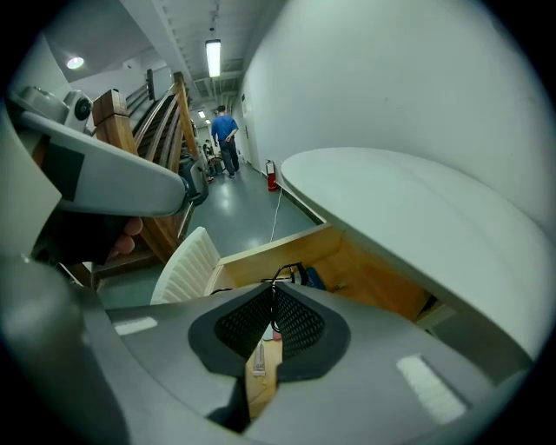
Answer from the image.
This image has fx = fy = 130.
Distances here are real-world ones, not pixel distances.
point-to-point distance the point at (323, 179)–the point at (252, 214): 1.41 m
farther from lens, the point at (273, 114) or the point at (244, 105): the point at (244, 105)
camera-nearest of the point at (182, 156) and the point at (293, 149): the point at (293, 149)
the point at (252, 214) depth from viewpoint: 1.50 m
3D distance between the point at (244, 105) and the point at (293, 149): 2.34 m
